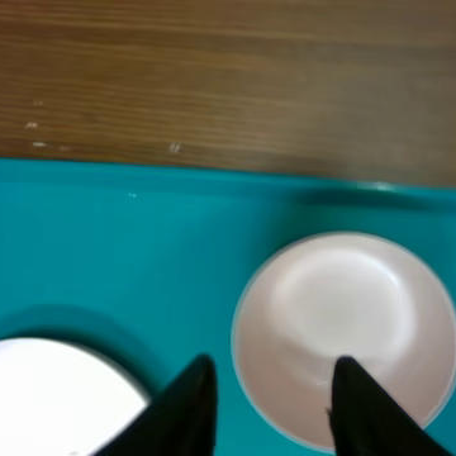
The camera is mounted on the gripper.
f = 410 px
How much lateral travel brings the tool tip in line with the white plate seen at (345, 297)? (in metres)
About 0.044 meters to the right.
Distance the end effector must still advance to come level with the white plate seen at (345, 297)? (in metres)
I'd say 0.142 meters.
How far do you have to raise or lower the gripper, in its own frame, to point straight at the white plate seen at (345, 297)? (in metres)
It's 0.074 meters down.
